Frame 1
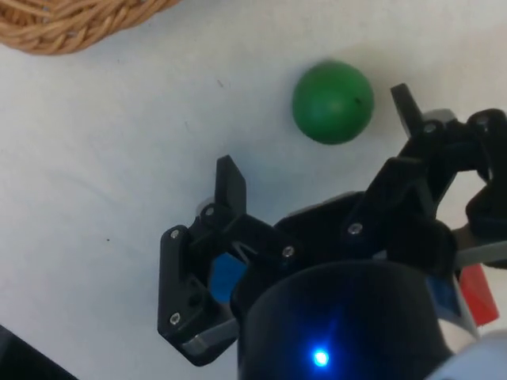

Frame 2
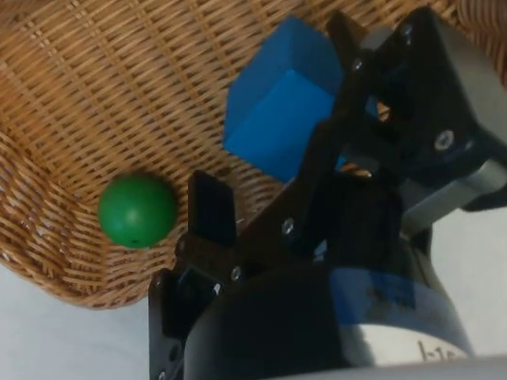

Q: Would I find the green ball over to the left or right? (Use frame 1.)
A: Right.
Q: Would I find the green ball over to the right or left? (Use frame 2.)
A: Left.
